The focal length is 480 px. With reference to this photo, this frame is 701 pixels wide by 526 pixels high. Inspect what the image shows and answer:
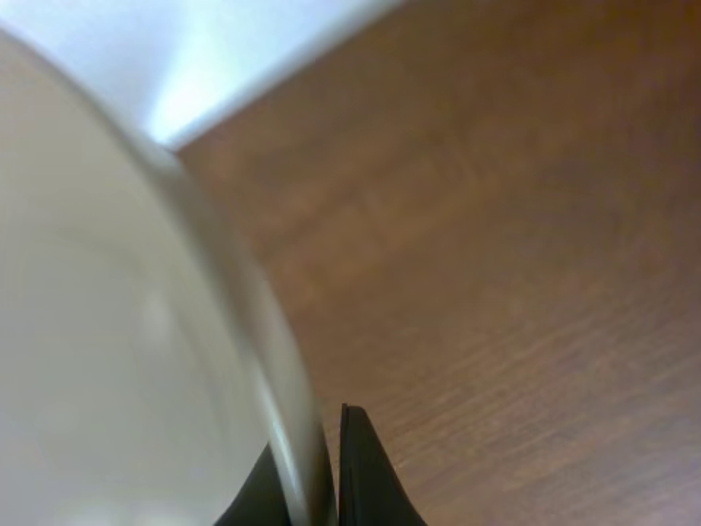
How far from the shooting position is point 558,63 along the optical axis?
11.12 inches

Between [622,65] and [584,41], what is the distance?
25mm

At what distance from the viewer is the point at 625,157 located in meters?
0.267

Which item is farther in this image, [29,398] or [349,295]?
[349,295]

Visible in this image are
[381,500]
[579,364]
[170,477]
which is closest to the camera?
[381,500]

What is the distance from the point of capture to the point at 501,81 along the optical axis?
0.287 m

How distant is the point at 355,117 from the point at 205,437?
229 millimetres

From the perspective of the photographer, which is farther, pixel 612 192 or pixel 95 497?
pixel 612 192

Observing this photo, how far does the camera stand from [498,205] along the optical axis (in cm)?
27.5

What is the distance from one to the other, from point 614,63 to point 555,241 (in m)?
0.108

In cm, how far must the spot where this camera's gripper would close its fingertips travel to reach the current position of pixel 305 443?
1.5

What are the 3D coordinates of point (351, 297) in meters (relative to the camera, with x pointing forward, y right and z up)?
(0.281, 0.000, -0.020)

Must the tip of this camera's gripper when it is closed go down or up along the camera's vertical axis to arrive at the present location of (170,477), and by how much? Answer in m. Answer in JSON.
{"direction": "down", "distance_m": 0.023}

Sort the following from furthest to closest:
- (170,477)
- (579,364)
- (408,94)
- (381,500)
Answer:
(408,94) → (579,364) → (170,477) → (381,500)

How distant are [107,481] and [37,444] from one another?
25 millimetres

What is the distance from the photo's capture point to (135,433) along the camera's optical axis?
0.407 ft

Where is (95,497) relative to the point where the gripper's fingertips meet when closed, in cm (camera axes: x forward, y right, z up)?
(3.2, -6.3, -3.2)

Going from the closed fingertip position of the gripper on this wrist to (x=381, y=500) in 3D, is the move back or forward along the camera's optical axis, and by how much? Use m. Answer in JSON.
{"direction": "back", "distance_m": 0.031}

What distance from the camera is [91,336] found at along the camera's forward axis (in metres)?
0.126

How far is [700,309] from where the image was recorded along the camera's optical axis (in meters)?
0.248

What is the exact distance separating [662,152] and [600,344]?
10.7cm

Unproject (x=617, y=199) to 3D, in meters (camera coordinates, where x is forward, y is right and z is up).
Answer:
(0.264, 0.142, 0.034)

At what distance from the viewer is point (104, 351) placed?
0.412ft

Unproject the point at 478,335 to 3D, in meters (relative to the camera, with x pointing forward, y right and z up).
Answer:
(0.265, 0.069, -0.039)

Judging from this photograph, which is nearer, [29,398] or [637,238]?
[29,398]

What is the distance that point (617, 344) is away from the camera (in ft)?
0.826

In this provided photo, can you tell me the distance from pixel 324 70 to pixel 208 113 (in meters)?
0.084
